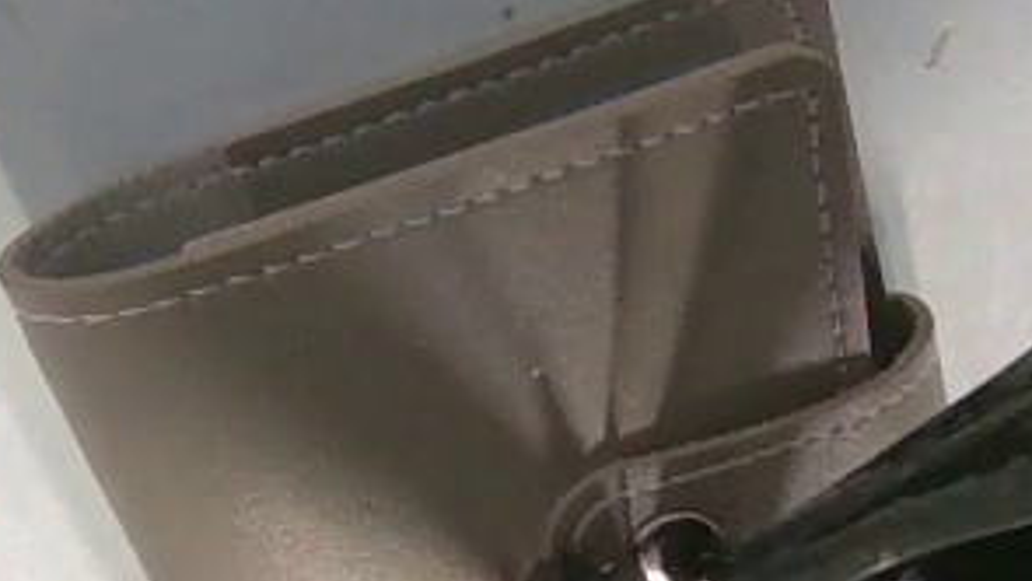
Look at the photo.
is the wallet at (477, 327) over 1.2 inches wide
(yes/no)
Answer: Yes.
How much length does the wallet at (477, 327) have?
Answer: 2.9 inches.
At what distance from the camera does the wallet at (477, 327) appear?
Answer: 5.3 inches.
